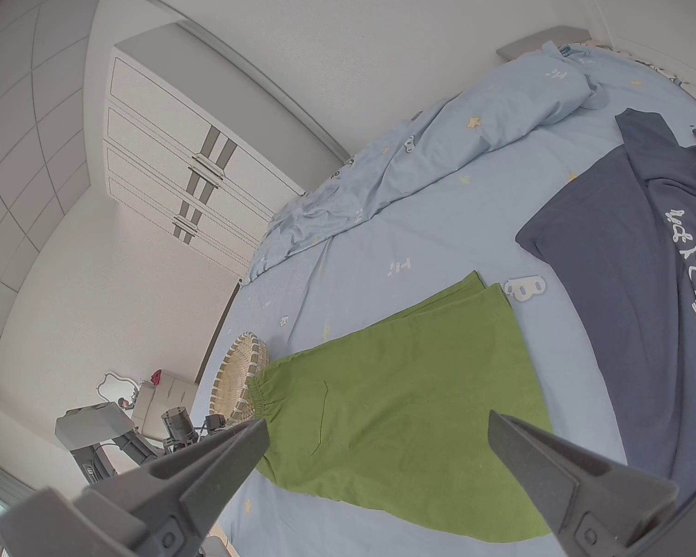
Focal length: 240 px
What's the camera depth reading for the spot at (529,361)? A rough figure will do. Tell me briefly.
Approximately 19 cm.
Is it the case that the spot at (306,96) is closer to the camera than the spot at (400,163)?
no
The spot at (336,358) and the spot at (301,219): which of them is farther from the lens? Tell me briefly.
The spot at (301,219) lies farther out.
